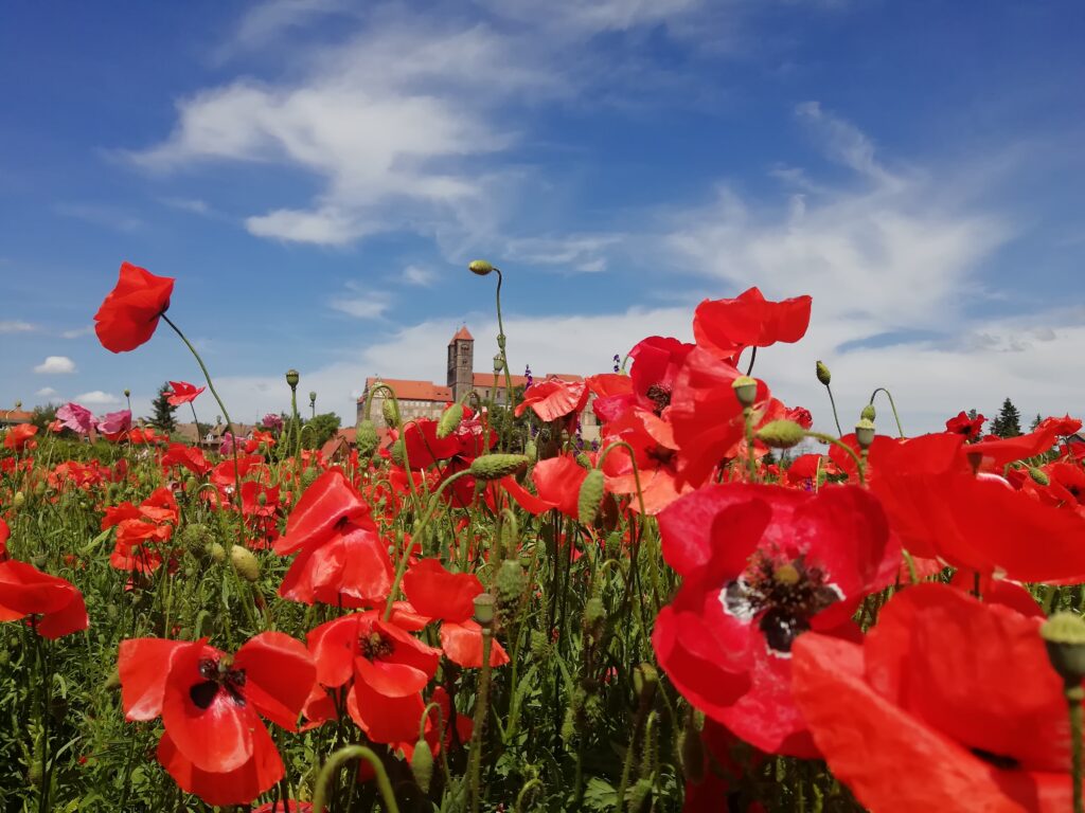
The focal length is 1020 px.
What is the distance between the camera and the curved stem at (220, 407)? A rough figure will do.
approx. 81 centimeters
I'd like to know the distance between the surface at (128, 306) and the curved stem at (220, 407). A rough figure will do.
approx. 11 centimeters
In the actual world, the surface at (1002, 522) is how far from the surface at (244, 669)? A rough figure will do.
approx. 57 centimeters
